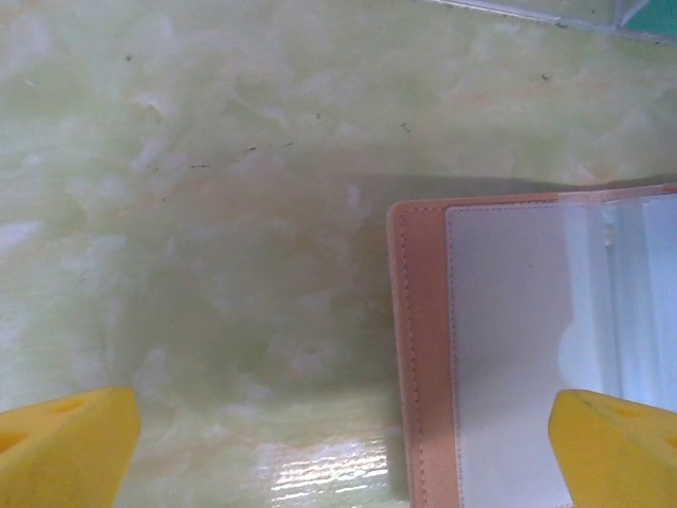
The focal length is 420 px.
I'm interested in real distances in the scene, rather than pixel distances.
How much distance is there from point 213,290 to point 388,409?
69 millimetres

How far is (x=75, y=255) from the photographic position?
0.416 ft

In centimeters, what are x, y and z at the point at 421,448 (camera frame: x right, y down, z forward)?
(2.4, 5.6, 11.9)

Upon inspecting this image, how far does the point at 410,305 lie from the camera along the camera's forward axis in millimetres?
118

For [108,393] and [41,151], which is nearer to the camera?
[108,393]

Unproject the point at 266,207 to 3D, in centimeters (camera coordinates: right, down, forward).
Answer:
(-2.3, -1.5, 13.3)

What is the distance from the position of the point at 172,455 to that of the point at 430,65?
151mm

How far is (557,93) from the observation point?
0.470 feet

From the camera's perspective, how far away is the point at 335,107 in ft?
0.44

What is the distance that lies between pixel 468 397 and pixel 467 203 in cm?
5.7

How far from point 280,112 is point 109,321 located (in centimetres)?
8.5

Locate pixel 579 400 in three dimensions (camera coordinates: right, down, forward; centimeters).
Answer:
(4.8, 2.9, 8.2)

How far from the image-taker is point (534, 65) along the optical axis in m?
0.14

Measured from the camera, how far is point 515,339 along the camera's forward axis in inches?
5.01

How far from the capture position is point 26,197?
12.5 centimetres

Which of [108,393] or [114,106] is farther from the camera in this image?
[114,106]

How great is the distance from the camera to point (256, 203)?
13.2 cm

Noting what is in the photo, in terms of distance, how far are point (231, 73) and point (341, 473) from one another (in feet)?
0.44

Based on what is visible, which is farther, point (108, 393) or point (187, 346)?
point (187, 346)

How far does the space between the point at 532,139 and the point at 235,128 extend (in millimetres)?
100

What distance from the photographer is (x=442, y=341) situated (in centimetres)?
12.0
